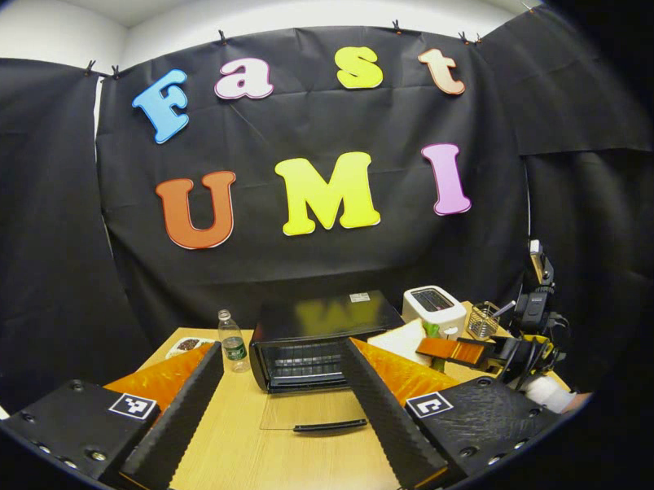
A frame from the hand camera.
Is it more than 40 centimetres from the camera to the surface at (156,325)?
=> yep
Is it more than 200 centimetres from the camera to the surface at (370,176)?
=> nope
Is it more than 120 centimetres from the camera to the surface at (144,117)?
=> nope
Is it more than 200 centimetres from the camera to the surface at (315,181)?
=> nope
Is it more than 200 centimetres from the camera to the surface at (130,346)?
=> nope
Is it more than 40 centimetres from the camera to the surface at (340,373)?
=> yep
